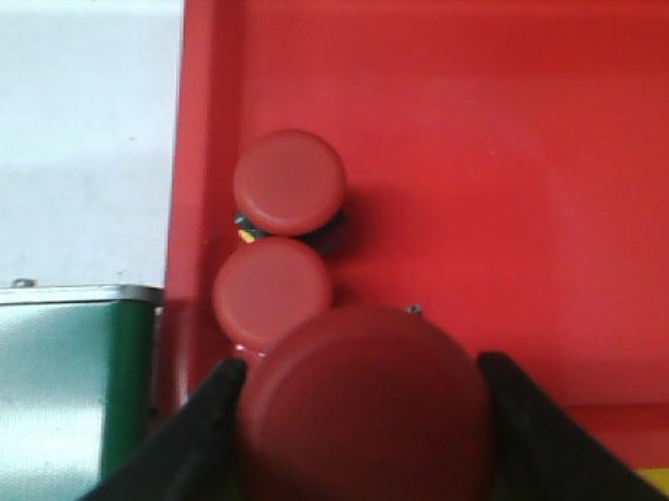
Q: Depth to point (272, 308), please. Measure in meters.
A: approximately 0.230 meters
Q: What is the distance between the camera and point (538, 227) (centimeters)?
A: approximately 32.0 centimeters
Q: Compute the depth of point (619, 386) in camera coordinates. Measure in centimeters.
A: approximately 30.1 centimeters
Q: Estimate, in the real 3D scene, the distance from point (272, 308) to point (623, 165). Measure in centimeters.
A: approximately 19.3 centimeters
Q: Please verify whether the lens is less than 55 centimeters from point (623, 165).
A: yes
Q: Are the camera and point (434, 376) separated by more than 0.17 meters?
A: no
